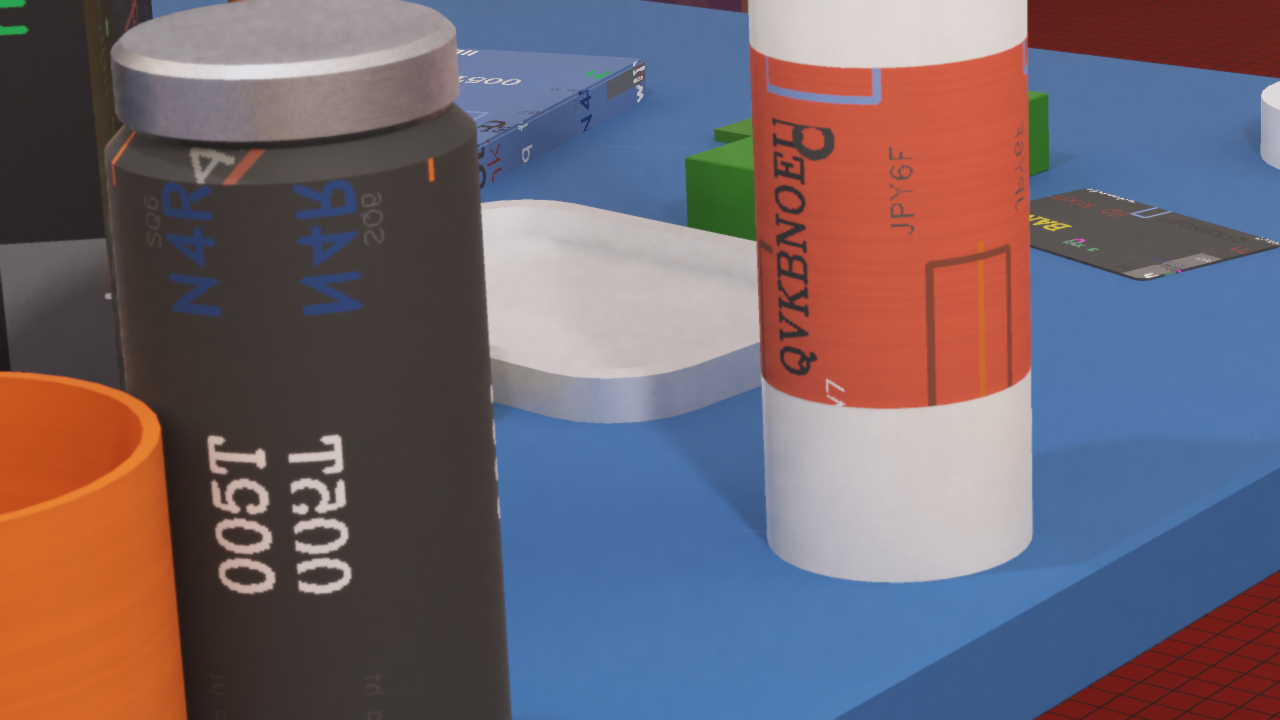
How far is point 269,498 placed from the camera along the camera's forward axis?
2.035ft

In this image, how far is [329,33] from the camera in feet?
2.04

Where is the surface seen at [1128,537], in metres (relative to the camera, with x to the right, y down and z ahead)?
(0.110, 0.040, 0.782)

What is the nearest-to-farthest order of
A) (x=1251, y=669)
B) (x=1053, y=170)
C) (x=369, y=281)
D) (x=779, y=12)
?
(x=369, y=281), (x=779, y=12), (x=1053, y=170), (x=1251, y=669)

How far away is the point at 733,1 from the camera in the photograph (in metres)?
4.34

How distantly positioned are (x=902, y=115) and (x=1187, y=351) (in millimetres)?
206

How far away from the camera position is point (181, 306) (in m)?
0.61

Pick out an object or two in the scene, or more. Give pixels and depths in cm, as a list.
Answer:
- jar (314, 356): 61.2 cm

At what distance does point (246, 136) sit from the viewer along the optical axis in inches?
23.74

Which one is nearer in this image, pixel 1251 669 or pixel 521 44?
pixel 521 44

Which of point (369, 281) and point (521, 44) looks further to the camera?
point (521, 44)

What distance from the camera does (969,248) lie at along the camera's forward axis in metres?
0.74

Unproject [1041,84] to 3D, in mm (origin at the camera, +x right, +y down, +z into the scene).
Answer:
(139, -95, 1206)

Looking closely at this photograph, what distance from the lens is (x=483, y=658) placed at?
64.9 centimetres

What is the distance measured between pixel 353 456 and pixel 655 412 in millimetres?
262

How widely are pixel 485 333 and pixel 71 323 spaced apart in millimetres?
155

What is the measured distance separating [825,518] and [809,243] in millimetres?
62

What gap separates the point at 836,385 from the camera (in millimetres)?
752
